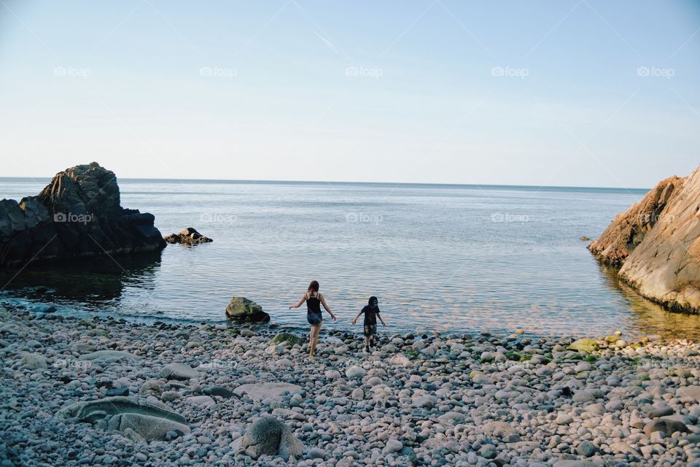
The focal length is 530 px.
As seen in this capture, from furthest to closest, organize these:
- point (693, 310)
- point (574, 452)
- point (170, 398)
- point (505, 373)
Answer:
1. point (693, 310)
2. point (505, 373)
3. point (170, 398)
4. point (574, 452)

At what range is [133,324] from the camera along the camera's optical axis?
2378 centimetres

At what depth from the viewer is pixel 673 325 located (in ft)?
78.6

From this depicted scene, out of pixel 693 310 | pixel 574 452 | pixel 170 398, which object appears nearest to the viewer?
pixel 574 452

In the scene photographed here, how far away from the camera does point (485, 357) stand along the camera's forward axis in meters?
18.4

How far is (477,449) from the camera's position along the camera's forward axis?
36.3 feet

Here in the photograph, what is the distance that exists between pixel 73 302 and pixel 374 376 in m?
20.6

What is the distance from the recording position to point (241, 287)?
1292 inches

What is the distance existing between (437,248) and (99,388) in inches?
1676

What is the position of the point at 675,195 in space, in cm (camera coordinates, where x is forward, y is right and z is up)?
(3862, 2355, 277)

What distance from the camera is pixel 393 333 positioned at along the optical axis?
22.9 m

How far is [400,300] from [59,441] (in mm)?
20561

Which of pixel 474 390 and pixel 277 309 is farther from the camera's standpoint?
pixel 277 309

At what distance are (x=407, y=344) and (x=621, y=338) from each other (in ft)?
30.7

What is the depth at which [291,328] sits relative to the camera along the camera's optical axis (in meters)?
23.8

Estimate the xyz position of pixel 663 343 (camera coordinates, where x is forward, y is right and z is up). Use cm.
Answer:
(2080, 1223, -427)

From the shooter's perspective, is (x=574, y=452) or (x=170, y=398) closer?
(x=574, y=452)

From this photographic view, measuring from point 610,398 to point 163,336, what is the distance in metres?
15.9

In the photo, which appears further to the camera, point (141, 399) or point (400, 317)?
point (400, 317)

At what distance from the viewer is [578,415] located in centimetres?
1288

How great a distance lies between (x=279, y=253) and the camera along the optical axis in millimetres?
48875

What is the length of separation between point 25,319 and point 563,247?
1930 inches

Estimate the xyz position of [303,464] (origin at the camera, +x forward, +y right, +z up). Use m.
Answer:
(10.16, -0.88, -4.39)
